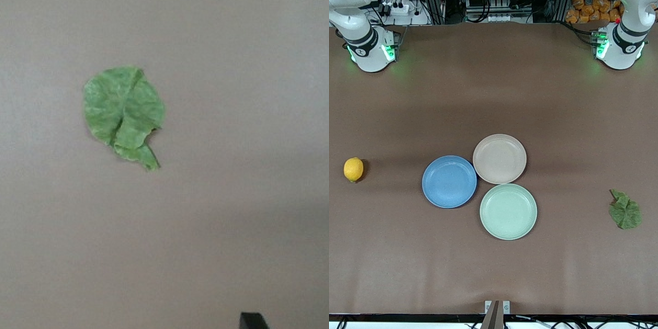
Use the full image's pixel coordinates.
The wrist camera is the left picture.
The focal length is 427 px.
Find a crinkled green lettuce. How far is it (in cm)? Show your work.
Location: (124, 114)
Endpoints: (124, 67), (124, 158)
Size in the image = 158 - 67 = 91 px
Real size ≈ 12.4 cm
Depth = focal length * real size / size in the image = 427 * 12.4 / 91 = 58.2 cm
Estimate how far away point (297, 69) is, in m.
0.578
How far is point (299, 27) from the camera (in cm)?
57.2
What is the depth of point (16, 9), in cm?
57.4
